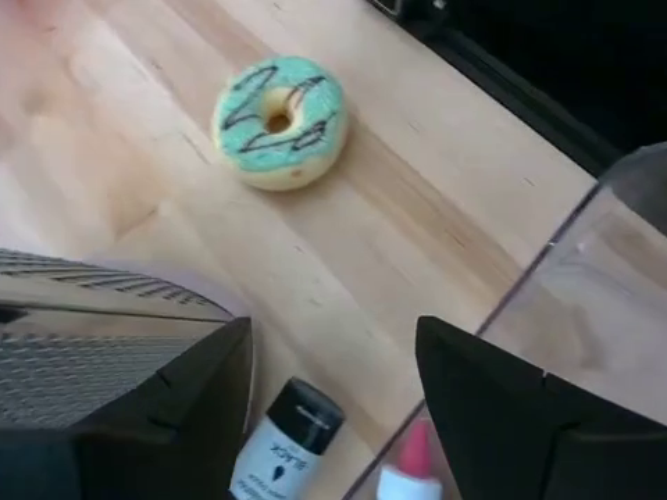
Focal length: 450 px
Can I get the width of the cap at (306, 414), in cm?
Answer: 3.3 cm
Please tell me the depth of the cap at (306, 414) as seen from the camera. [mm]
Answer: 214 mm
